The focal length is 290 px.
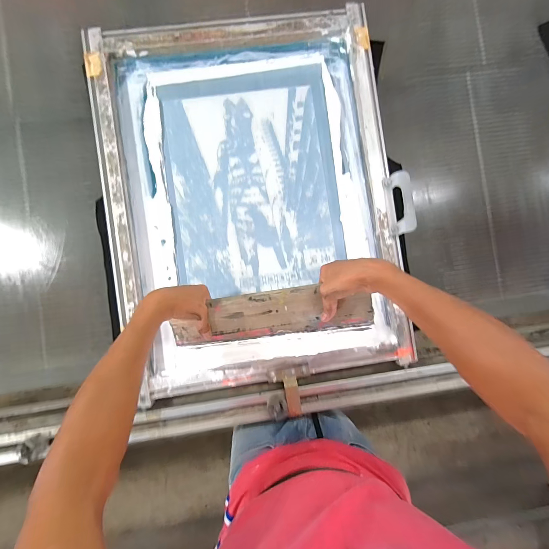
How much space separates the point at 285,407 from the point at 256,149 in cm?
51.5

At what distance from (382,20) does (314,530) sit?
885 mm

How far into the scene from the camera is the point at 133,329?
396 mm

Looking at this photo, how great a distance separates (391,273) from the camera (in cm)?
37.6

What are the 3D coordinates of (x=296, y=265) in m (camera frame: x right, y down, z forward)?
(0.046, -0.019, 0.600)

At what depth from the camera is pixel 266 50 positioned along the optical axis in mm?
601

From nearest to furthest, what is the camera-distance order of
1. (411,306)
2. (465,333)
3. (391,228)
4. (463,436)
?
1. (465,333)
2. (411,306)
3. (391,228)
4. (463,436)

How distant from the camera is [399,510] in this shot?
31.6 centimetres

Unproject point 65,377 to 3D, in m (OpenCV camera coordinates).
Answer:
(-0.407, 0.200, 0.567)

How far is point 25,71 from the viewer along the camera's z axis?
1.900ft

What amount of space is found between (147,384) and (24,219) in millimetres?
406

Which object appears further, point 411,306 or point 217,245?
point 217,245

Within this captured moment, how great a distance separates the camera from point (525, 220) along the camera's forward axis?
0.622 m

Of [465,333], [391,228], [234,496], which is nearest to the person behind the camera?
[465,333]

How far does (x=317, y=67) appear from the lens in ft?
1.995

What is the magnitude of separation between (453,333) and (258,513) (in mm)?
333

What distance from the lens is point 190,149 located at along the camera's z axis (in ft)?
1.952

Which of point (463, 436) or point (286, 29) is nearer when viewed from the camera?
point (286, 29)

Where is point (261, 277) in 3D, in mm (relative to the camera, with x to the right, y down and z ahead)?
(-26, 6, 596)

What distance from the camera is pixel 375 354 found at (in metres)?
0.573

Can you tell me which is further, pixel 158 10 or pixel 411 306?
pixel 158 10

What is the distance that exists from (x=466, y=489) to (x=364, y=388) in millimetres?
1194

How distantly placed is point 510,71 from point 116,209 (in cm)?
86.0
